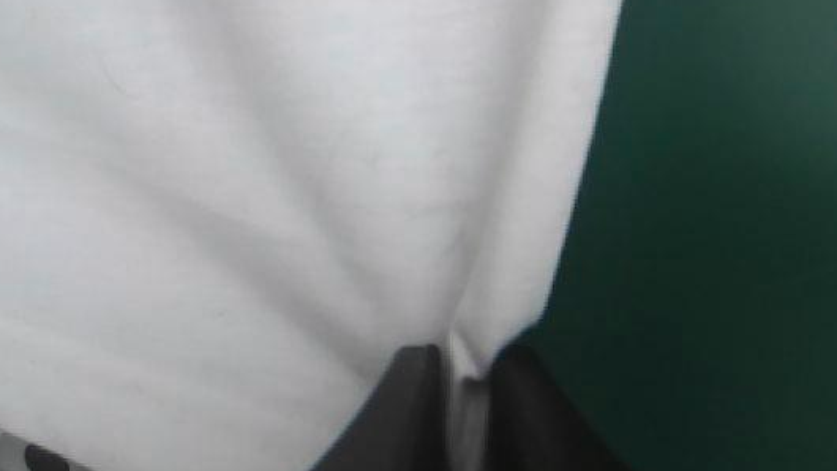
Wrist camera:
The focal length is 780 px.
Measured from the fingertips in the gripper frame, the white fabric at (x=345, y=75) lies twenty millimetres left, forty-six millimetres up and twenty-nine millimetres forward.
